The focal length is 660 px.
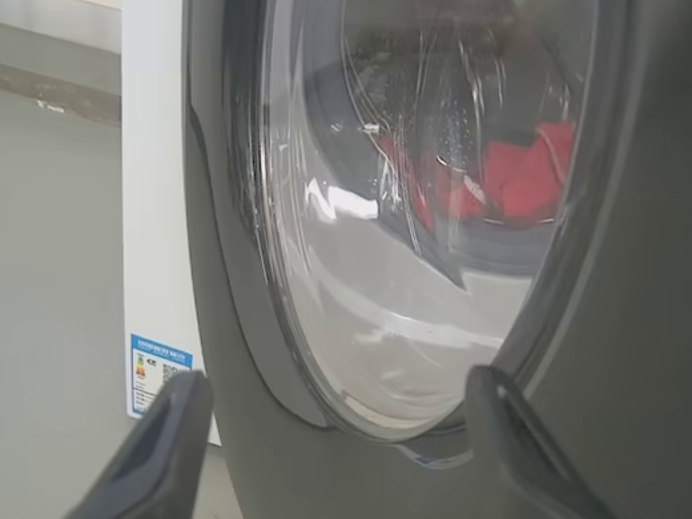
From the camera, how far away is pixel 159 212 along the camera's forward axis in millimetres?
558

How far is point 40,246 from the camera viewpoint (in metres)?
0.892

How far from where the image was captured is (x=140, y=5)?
18.49 inches

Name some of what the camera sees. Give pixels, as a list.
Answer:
- glass (522,177)

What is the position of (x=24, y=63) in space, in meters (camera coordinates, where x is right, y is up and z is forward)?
(-0.559, 0.339, 1.123)

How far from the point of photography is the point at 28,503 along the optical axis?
0.597m

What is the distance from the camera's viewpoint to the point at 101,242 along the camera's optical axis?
925 mm

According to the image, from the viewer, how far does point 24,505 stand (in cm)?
59.8

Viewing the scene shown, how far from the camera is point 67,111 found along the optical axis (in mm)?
1187

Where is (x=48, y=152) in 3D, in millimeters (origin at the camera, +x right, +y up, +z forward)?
(-503, 179, 1092)

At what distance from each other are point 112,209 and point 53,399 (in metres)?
0.370

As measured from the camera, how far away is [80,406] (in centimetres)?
70.7
